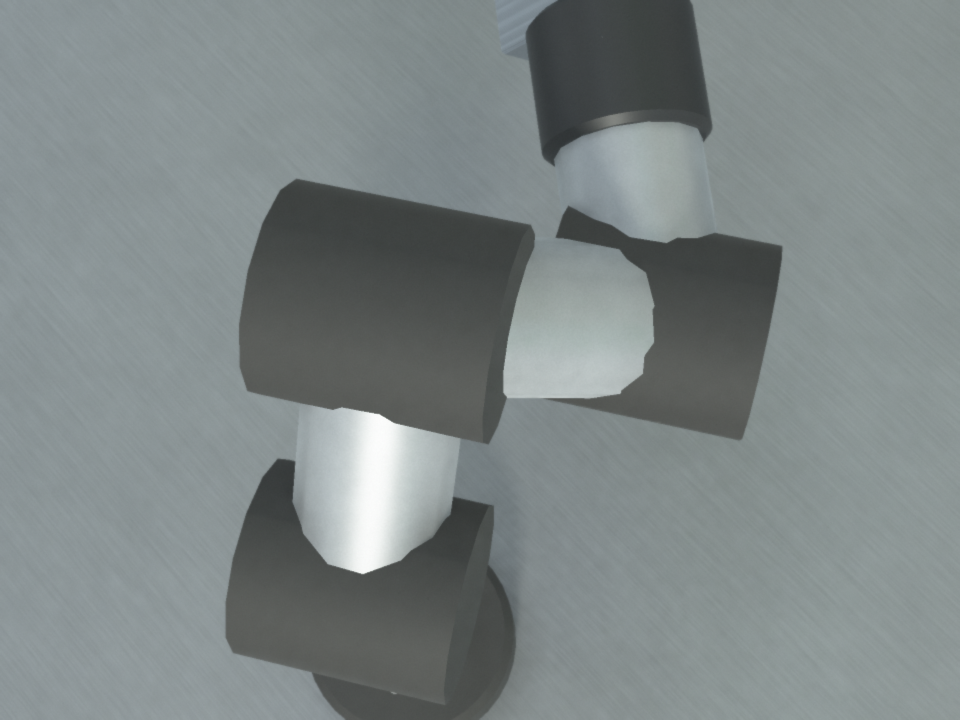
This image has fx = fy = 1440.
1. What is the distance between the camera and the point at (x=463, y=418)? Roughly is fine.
Roughly 46 cm.
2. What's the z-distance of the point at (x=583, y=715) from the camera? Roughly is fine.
69 cm, roughly.
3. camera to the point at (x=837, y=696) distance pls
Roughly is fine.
Its depth is about 69 cm.
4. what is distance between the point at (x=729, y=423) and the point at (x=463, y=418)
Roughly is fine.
Around 12 cm, point to point.
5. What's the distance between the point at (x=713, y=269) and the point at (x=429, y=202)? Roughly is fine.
That's roughly 29 cm.
